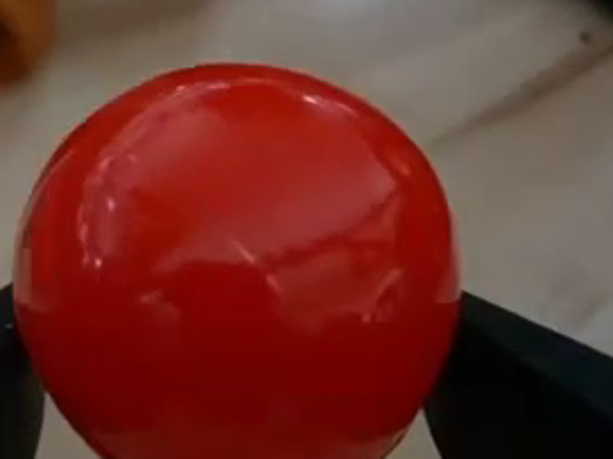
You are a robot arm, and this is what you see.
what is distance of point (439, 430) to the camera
10.3 centimetres
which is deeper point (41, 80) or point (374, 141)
point (41, 80)
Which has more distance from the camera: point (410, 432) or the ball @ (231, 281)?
point (410, 432)
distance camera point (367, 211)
7.5 centimetres
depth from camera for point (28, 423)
8.9 centimetres
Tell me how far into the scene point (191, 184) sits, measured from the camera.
7.2 centimetres
